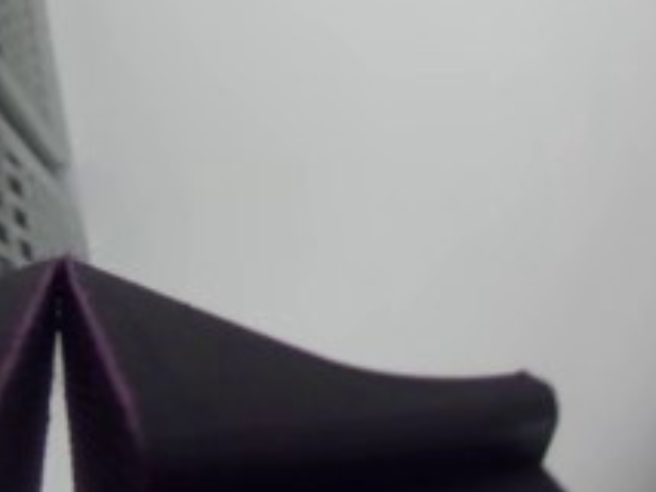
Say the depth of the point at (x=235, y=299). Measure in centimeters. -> about 19.3 centimeters
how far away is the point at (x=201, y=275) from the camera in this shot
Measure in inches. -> about 7.6 inches
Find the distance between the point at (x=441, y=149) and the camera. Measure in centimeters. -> about 20.8 centimeters
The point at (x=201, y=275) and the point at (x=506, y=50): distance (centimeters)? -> about 11.8 centimeters
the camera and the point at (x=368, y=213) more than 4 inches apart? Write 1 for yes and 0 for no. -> 1
